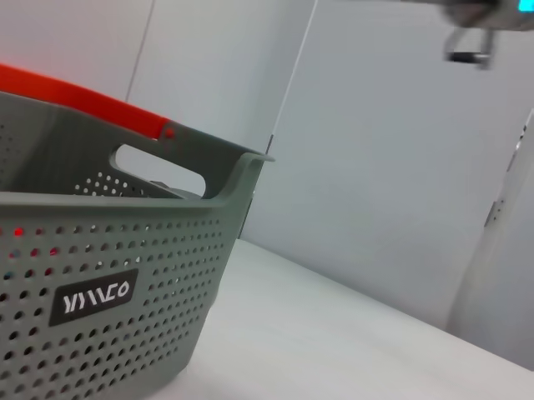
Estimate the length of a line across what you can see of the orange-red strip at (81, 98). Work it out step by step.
True size ≈ 2.2 cm
Edge pixels: (78, 110), (85, 88)
Size in pixels = √((85 − 78)² + (110 − 88)²) = 23 px
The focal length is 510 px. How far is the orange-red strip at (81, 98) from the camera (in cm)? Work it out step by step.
Depth = focal length × true size ÷ size in pixels = 510 × 2.2 ÷ 23 = 48.8 cm
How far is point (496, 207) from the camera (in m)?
0.83
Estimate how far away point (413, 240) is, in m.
0.86
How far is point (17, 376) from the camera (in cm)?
24.4
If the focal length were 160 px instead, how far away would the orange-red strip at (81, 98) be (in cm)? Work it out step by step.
Depth = focal length × true size ÷ size in pixels = 160 × 2.2 ÷ 23 = 15.3 cm
